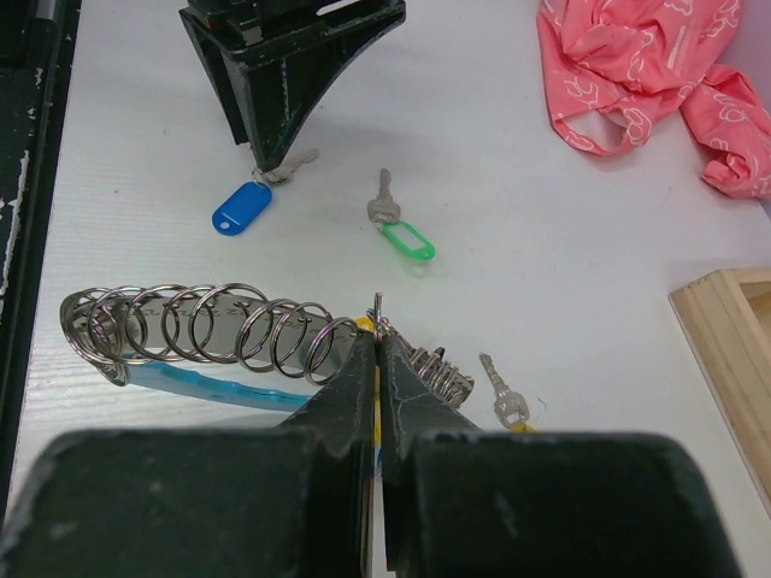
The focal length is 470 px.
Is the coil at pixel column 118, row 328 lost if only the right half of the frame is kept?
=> yes
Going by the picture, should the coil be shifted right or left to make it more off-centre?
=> left
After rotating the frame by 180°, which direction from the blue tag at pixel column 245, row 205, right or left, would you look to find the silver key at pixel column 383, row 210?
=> left
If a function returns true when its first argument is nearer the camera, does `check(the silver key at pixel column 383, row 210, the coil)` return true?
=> no
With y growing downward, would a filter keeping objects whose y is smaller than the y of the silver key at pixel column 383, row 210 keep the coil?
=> no
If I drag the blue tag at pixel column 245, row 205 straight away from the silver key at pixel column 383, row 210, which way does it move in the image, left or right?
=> left
